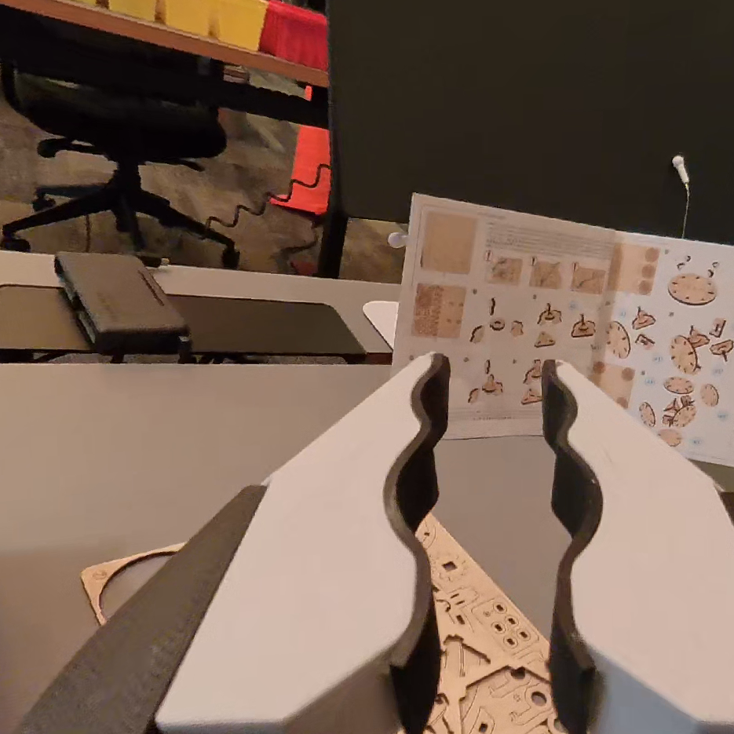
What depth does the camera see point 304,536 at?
Roughly 8.8 centimeters
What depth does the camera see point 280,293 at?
Roughly 64.2 centimeters
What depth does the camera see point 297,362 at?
Roughly 54.7 centimeters
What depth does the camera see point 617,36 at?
Roughly 49.4 centimeters
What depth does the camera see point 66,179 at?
Roughly 288.2 centimeters
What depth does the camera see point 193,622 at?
Roughly 7.8 centimeters
